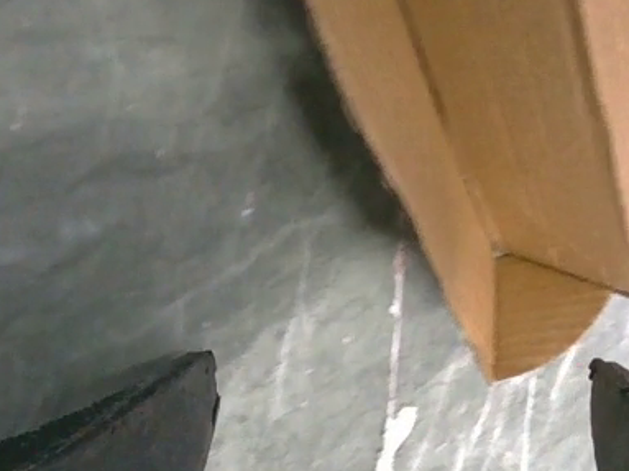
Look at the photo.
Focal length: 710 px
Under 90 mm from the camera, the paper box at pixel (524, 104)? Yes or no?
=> no
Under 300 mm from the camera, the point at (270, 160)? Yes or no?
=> yes
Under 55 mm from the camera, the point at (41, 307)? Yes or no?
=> no
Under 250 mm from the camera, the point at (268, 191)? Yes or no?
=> yes
